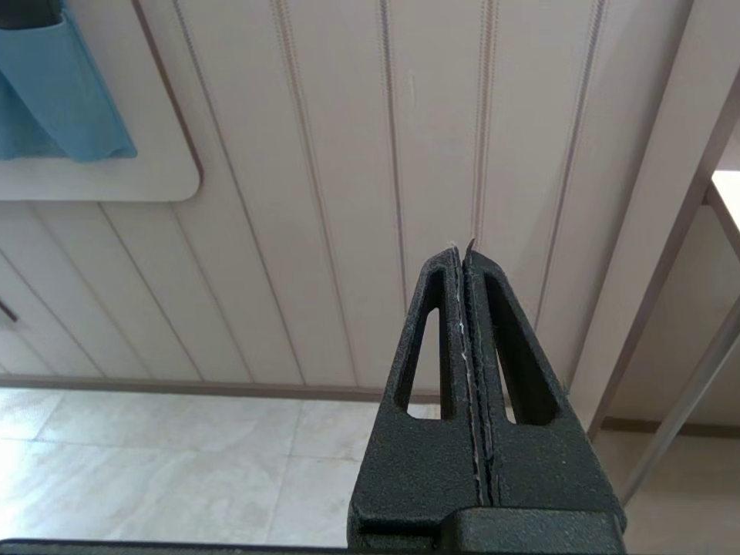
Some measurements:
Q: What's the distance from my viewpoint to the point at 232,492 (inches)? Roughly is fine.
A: 39 in
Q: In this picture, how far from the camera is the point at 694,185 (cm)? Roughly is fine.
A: 44 cm
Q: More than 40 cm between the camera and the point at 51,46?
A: yes
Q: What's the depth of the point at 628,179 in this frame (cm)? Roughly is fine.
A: 64 cm
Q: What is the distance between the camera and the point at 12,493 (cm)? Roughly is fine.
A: 109 cm
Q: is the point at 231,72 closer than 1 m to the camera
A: yes
